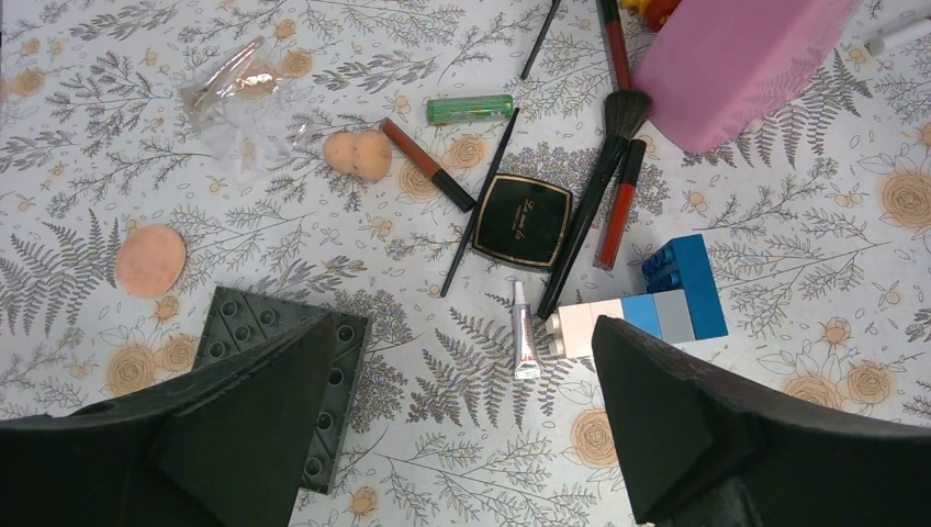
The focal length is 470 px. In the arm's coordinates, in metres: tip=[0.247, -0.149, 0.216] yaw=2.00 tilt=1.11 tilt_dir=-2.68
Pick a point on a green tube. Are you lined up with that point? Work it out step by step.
Green tube: pixel (467, 109)
Spot straight below the gripper: (484, 358)
Offset right in the picture ~ -0.012 m
Offset up in the picture ~ 0.193 m
Picture right, in the arm's axes = (cos(yaw), sin(yaw)) = (cos(2.00), sin(2.00)) = (-0.416, 0.909)
Picture up, in the arm's axes = (-sin(yaw), cos(yaw)) = (-0.909, -0.416)
Move = offset right * picture right + offset up * picture up = -0.012 * (-0.416, 0.909) + 0.193 * (-0.909, -0.416) = (-0.170, -0.091) m
New position = tip + move = (0.247, -0.149) + (-0.170, -0.091) = (0.077, -0.240) m
Distance to move = sqrt((-0.170)**2 + (-0.091)**2) = 0.193 m
Lined up (within 0.02 m)? 0.193 >= 0.02, so no
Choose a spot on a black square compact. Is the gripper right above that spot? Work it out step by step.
Black square compact: pixel (525, 208)
Spot straight below the gripper: (484, 358)
Offset right in the picture ~ 0.031 m
Offset up in the picture ~ 0.108 m
Picture right, in the arm's axes = (cos(yaw), sin(yaw)) = (cos(2.00), sin(2.00)) = (-0.416, 0.909)
Picture up, in the arm's axes = (-sin(yaw), cos(yaw)) = (-0.909, -0.416)
Move = offset right * picture right + offset up * picture up = 0.031 * (-0.416, 0.909) + 0.108 * (-0.909, -0.416) = (-0.111, -0.017) m
New position = tip + move = (0.247, -0.149) + (-0.111, -0.017) = (0.136, -0.166) m
Distance to move = sqrt((-0.111)**2 + (-0.017)**2) = 0.112 m
Lined up (within 0.02 m)? 0.112 >= 0.02, so no
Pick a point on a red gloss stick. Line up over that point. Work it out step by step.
Red gloss stick: pixel (638, 147)
Spot straight below the gripper: (484, 358)
Offset right in the picture ~ 0.119 m
Offset up in the picture ~ 0.157 m
Picture right, in the arm's axes = (cos(yaw), sin(yaw)) = (cos(2.00), sin(2.00)) = (-0.416, 0.909)
Picture up, in the arm's axes = (-sin(yaw), cos(yaw)) = (-0.909, -0.416)
Move = offset right * picture right + offset up * picture up = 0.119 * (-0.416, 0.909) + 0.157 * (-0.909, -0.416) = (-0.192, 0.043) m
New position = tip + move = (0.247, -0.149) + (-0.192, 0.043) = (0.055, -0.106) m
Distance to move = sqrt((-0.192)**2 + 0.043**2) = 0.197 m
Lined up to begin with (within 0.02 m)? 0.197 >= 0.02, so no
